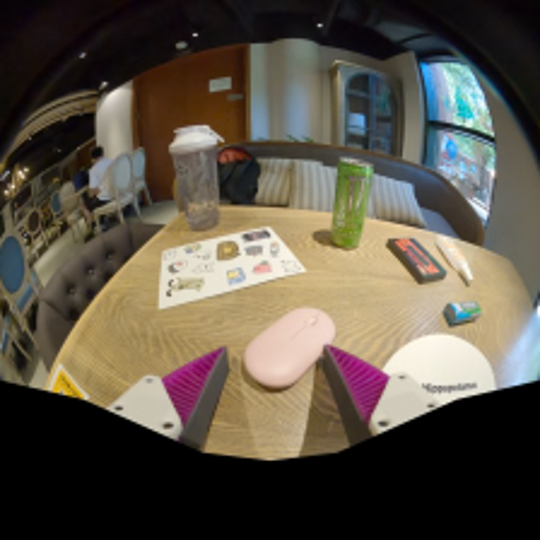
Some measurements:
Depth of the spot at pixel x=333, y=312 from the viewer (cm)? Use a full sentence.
Seen from the camera, the spot at pixel x=333, y=312 lies at a depth of 24.5 cm.
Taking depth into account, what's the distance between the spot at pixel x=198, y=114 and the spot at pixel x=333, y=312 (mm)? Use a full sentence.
As the crow flies, the spot at pixel x=198, y=114 to the spot at pixel x=333, y=312 is 3252 mm.
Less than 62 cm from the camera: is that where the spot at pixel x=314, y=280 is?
Yes
